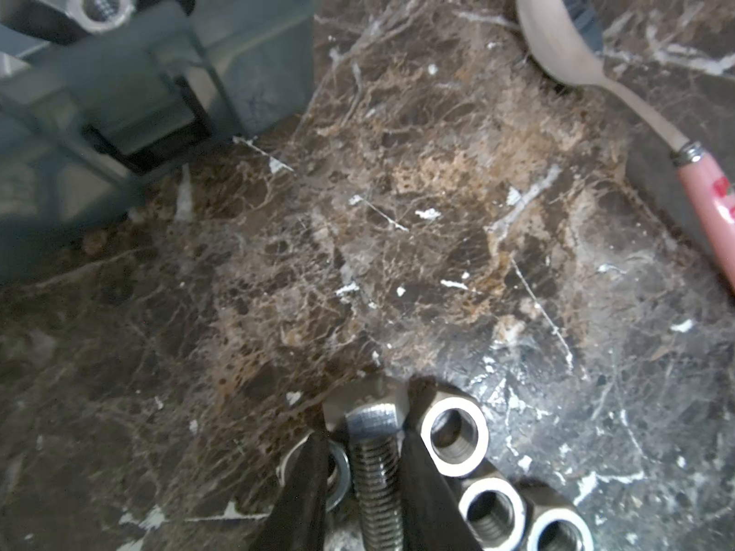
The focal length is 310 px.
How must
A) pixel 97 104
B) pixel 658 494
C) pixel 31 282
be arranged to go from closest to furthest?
1. pixel 97 104
2. pixel 31 282
3. pixel 658 494

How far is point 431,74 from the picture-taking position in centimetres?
12.6

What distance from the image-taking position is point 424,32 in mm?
128

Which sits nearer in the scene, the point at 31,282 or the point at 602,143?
the point at 31,282

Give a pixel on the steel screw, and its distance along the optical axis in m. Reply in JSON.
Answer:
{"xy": [375, 472], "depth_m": 0.089}

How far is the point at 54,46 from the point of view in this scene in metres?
0.10

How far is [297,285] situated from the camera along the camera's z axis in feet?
0.36

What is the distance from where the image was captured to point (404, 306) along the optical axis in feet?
0.38

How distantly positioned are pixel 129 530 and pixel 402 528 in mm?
87

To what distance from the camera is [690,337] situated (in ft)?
0.42

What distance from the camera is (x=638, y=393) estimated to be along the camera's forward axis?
124mm

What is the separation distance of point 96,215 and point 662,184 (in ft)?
0.71

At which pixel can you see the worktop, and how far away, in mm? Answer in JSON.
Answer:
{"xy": [401, 215], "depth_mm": 119}

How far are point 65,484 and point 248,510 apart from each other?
58 millimetres

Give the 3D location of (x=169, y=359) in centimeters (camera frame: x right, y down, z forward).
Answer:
(-6.7, 2.7, 10.4)

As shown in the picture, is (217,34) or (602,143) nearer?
(217,34)

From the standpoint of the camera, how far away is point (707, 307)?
0.13 m

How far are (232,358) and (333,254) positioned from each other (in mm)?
49

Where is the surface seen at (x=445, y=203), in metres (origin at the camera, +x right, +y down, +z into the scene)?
(0.030, -0.026, 0.121)
